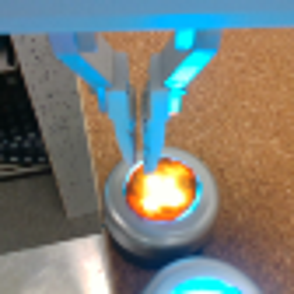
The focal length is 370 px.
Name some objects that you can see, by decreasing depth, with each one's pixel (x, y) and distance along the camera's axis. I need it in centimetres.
- black keyboard: [22, 148], 164.9 cm
- round silver metal container: [148, 239], 19.5 cm
- round silver metal container: [201, 274], 17.7 cm

